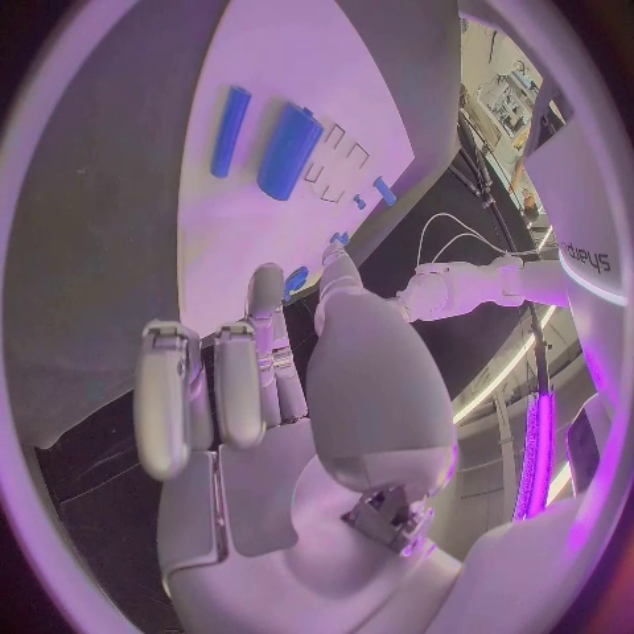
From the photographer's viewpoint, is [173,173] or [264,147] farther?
[264,147]

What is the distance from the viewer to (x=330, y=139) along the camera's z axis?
0.449ft

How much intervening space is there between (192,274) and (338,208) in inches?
8.89

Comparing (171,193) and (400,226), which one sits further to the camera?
(400,226)

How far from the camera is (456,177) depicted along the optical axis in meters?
0.513

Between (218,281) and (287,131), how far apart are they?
0.563 feet

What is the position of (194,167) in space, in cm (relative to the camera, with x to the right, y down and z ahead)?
(-8.2, -8.5, 9.4)

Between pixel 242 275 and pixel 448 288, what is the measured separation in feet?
1.470

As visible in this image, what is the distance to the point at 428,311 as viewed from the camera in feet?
1.268

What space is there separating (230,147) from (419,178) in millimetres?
528

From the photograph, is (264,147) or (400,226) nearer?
(264,147)

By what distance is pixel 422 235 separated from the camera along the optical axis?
658 mm

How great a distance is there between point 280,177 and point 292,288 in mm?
265

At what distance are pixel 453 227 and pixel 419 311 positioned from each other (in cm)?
48.6

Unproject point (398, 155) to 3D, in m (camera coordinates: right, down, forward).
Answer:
(0.153, -0.227, 0.243)

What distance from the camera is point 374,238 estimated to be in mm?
617

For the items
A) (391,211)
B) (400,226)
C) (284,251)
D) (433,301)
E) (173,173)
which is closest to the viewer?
(173,173)

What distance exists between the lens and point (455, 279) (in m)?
0.352

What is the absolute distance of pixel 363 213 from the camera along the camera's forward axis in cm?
35.1

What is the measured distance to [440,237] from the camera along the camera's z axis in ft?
2.053

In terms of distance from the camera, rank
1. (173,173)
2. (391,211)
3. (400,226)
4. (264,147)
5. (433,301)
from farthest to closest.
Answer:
1. (400,226)
2. (391,211)
3. (433,301)
4. (264,147)
5. (173,173)

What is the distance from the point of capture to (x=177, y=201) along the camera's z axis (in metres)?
0.106

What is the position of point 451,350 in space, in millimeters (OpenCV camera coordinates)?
(860, 167, 894)
